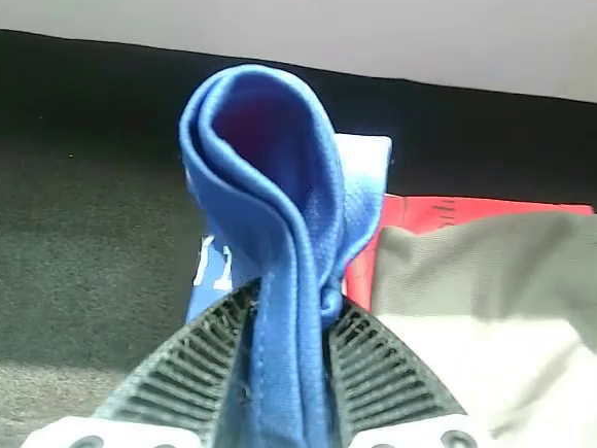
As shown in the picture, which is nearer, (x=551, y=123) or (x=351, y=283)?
(x=351, y=283)

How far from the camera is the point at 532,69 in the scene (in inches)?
15.83

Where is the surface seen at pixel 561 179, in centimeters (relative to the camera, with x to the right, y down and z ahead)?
(22.8, -3.8, 40.5)

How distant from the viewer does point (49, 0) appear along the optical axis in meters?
0.393

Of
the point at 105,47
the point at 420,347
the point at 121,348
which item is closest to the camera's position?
the point at 420,347

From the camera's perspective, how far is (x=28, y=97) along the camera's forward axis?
0.402 m

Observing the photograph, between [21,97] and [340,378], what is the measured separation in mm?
416

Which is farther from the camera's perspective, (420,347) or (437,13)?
(437,13)

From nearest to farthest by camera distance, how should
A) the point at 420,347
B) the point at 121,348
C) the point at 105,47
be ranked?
the point at 420,347 < the point at 121,348 < the point at 105,47

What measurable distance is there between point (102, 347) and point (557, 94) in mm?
436

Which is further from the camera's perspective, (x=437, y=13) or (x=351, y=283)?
(x=437, y=13)

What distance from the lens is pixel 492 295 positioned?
0.887 ft

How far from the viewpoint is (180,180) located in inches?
15.06

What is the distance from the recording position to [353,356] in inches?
4.02

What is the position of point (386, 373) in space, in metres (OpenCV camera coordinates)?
(0.018, 0.031, 0.097)

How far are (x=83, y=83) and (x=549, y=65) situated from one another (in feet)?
1.312

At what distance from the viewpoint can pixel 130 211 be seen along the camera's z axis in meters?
0.370

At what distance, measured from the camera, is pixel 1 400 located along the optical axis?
1.035 ft

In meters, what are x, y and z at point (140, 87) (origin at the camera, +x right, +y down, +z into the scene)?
(-0.139, -0.121, 0.413)

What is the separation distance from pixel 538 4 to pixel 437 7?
7.2 cm

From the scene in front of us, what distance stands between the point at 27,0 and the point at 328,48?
0.849 feet

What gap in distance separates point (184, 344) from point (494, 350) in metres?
0.209

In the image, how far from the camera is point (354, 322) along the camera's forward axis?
11.3 centimetres
